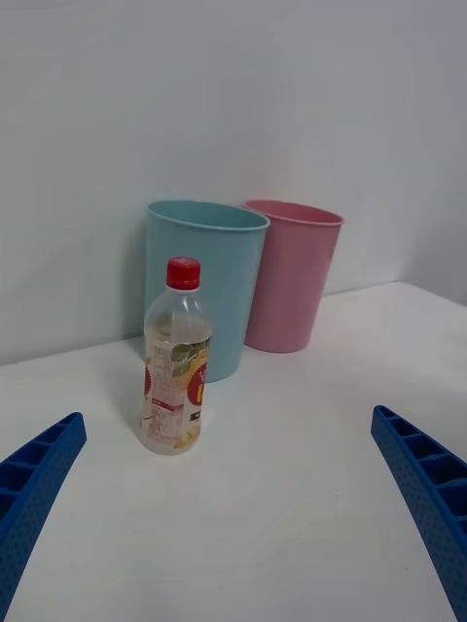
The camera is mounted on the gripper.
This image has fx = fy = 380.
1. Determine the distance from the spot at pixel (139, 92) to the pink bin seen at (290, 273). A rough figure will do.
approximately 0.31 metres
2. Determine the distance from the spot at pixel (123, 458) to the light blue bin seen at (208, 283). A rough figure will do.
approximately 0.22 metres
3. Determine the distance from the spot at pixel (51, 255) to the spot at pixel (232, 145). A rough figure will do.
approximately 0.31 metres
4. Determine the distance from the spot at pixel (147, 476) to the spot at pixel (397, 452). A rough figure will do.
approximately 0.32 metres
